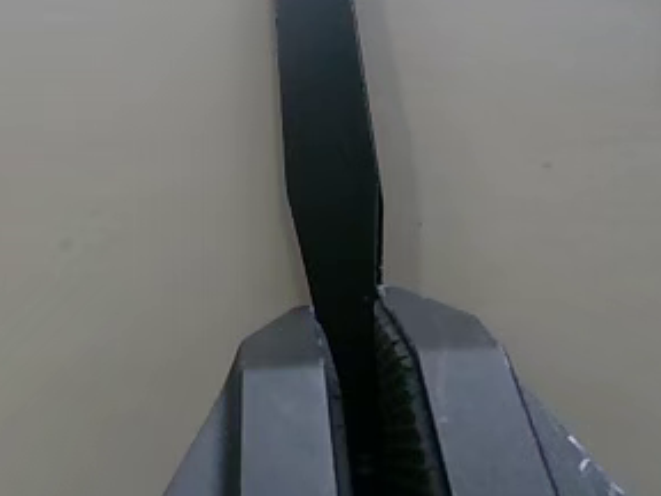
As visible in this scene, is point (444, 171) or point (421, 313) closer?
point (421, 313)

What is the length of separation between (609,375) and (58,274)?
7.1 centimetres

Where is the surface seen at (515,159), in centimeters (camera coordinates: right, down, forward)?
(2.6, -1.3, 13.3)

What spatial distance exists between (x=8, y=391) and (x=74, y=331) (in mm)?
11

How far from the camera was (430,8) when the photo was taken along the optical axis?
157 mm

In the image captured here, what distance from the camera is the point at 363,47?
150mm

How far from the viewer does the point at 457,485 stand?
0.217ft

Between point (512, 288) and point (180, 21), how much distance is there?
0.077 m

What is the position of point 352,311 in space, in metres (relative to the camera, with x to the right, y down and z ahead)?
(0.002, 0.007, 0.099)

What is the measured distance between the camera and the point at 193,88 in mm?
144

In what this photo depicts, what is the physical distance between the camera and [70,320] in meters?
0.115

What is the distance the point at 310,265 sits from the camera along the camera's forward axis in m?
0.105

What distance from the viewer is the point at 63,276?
0.394 feet

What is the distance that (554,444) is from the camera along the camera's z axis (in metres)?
0.070

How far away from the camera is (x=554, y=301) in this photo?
0.381 feet

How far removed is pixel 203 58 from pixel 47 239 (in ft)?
0.142

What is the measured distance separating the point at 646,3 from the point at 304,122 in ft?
0.229

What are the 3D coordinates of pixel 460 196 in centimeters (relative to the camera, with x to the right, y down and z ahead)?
(1.8, -0.7, 12.8)
